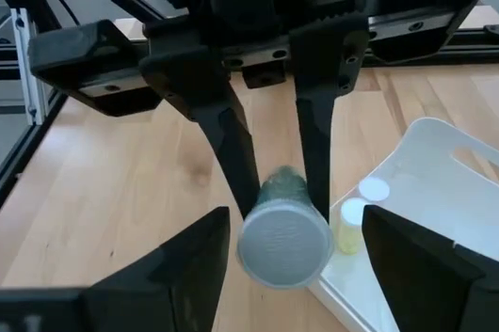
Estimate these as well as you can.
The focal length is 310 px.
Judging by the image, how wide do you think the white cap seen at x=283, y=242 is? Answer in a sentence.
The white cap seen at x=283, y=242 has a width of 1.1 in.
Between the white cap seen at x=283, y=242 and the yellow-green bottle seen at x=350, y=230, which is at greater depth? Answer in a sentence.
Of the two, the white cap seen at x=283, y=242 and the yellow-green bottle seen at x=350, y=230, the farther is the yellow-green bottle.
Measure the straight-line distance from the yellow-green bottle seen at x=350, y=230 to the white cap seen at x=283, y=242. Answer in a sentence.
The direct distance between the yellow-green bottle seen at x=350, y=230 and the white cap seen at x=283, y=242 works out to 7.3 in.
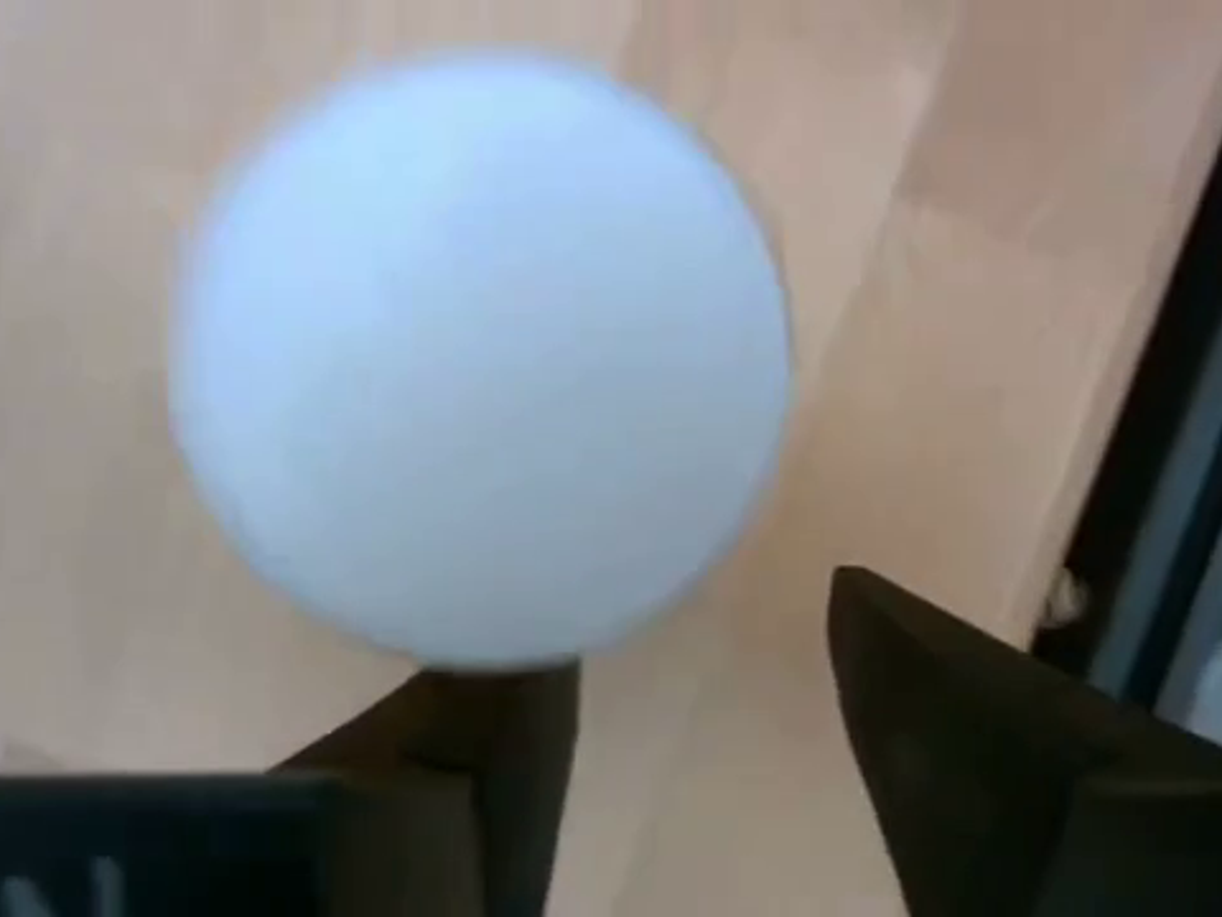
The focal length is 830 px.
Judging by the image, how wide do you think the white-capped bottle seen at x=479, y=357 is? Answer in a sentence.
The white-capped bottle seen at x=479, y=357 has a width of 1.6 in.
